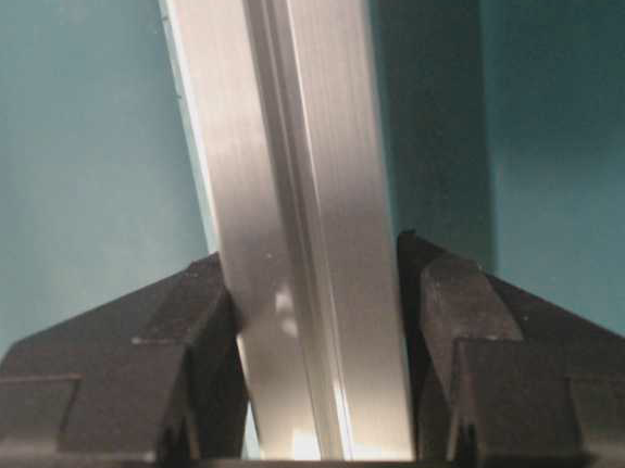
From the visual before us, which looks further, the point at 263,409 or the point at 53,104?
the point at 53,104

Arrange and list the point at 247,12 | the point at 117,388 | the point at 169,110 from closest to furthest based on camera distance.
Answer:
the point at 117,388
the point at 247,12
the point at 169,110

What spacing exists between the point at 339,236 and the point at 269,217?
0.01 m

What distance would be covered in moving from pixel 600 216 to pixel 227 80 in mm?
119

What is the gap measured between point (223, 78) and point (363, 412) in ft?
0.21

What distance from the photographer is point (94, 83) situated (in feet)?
0.59

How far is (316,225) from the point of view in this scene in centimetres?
12.1

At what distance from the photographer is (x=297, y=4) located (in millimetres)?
111

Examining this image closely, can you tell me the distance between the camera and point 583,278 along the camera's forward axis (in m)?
0.20

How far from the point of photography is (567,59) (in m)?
0.17

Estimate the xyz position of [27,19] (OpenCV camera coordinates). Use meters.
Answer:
(-0.071, -0.054, 0.176)

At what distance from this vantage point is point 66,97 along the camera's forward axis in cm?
18.3

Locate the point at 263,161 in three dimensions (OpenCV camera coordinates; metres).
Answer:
(-0.008, -0.012, 0.116)

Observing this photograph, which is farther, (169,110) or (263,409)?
(169,110)

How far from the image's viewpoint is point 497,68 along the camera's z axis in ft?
0.58

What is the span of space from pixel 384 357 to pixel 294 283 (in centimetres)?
2.1

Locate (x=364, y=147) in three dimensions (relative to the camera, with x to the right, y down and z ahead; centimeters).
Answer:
(0.9, -1.4, 11.6)

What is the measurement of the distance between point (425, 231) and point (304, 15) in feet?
0.31

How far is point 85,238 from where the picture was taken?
0.646 feet

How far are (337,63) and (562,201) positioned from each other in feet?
0.33

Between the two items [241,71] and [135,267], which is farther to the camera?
[135,267]

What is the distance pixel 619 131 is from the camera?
18.0cm

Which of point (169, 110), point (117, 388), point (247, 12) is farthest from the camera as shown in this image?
point (169, 110)
